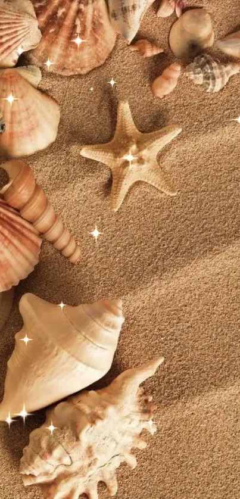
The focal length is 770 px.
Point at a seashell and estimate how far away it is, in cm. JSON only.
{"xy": [191, 33], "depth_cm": 59.7}
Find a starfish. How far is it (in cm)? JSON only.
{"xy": [133, 156], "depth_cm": 58.8}
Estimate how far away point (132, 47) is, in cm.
60.8
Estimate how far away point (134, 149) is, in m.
0.59
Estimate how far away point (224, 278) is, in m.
0.61
